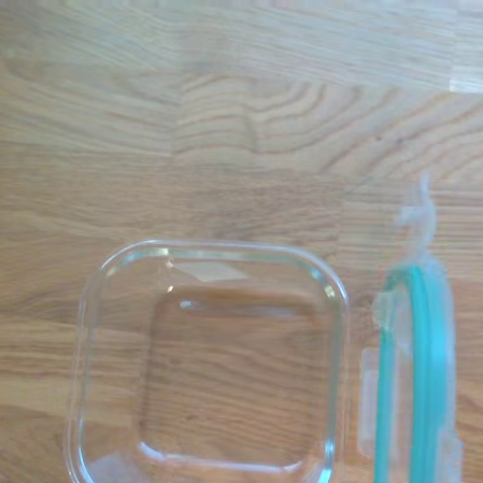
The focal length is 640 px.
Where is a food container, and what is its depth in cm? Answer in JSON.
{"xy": [209, 375], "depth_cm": 34.9}
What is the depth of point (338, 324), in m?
0.344
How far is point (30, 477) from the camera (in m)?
0.355
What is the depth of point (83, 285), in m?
0.367
